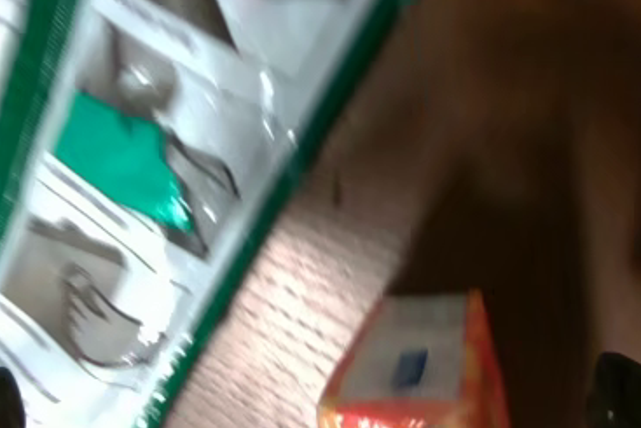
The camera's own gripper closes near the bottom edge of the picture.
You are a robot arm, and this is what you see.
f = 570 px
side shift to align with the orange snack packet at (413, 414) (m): right 0.018
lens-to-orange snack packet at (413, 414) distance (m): 0.083
